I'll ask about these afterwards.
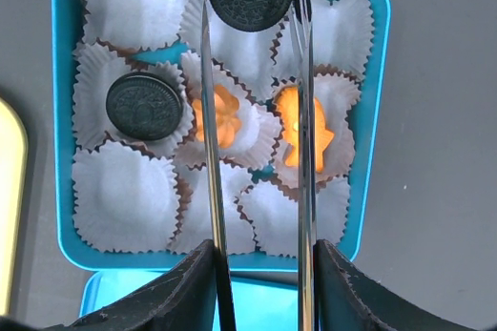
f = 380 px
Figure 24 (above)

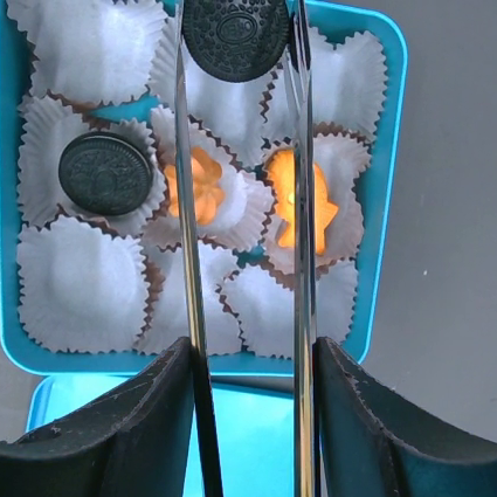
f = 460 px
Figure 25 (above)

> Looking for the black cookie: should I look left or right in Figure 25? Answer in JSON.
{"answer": "left"}
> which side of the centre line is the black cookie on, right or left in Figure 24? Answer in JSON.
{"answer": "left"}
